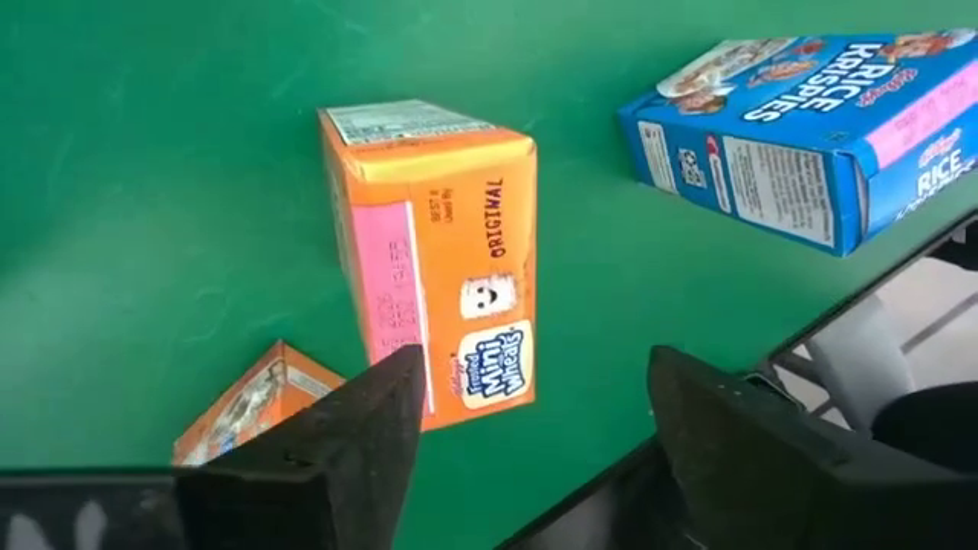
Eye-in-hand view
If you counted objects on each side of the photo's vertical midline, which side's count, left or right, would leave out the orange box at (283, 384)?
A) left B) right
B) right
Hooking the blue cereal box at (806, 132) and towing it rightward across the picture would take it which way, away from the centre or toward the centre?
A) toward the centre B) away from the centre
B) away from the centre
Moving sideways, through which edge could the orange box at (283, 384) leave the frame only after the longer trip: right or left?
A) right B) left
A) right
